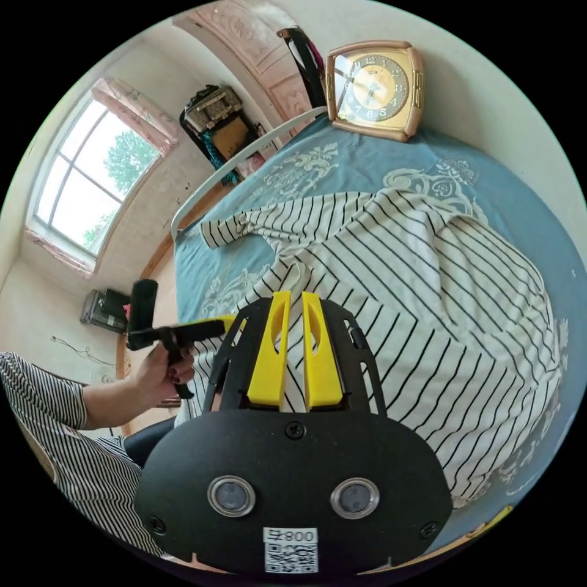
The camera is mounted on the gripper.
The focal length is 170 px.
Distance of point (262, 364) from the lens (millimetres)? 71 millimetres.
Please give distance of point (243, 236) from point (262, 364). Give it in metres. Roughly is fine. About 0.45 metres.
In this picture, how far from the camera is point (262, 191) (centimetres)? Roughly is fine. It's roughly 51 centimetres from the lens.
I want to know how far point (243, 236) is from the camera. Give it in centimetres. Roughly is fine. Its depth is about 45 centimetres.
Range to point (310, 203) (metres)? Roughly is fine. Roughly 0.37 metres from the viewpoint.
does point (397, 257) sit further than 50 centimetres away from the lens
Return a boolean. False
